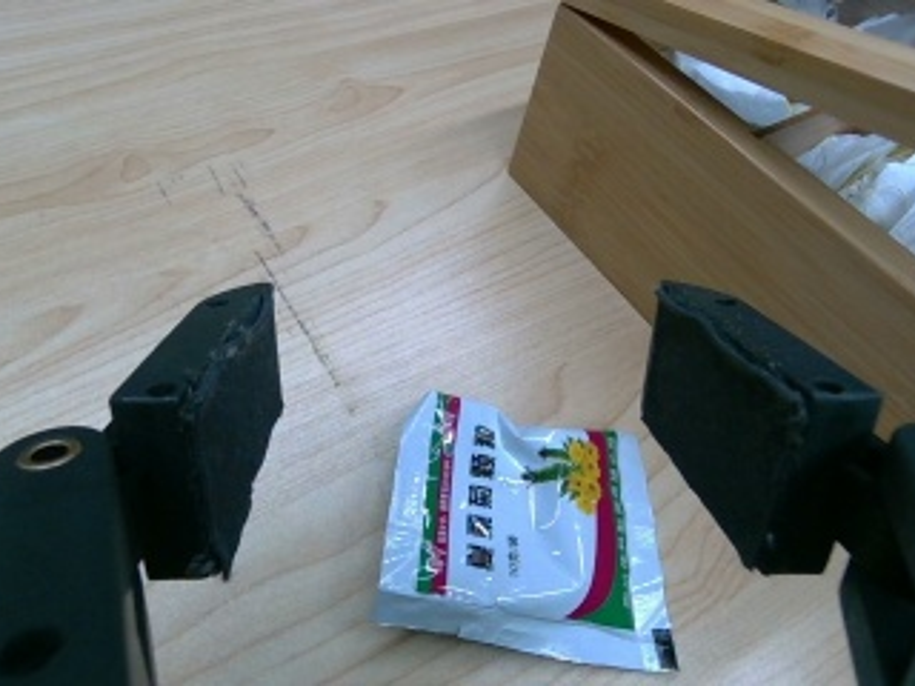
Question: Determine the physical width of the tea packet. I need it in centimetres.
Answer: 7.8 centimetres

